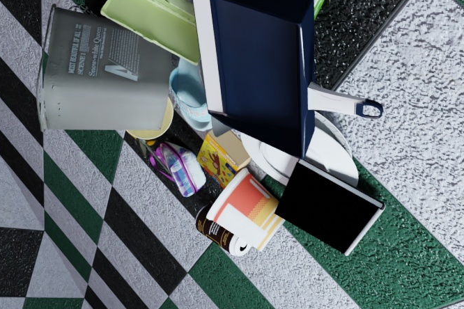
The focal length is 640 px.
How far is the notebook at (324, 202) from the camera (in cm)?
107.5
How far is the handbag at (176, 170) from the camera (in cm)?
148.2
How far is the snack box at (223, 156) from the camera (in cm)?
127.0
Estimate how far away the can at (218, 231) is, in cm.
142.9
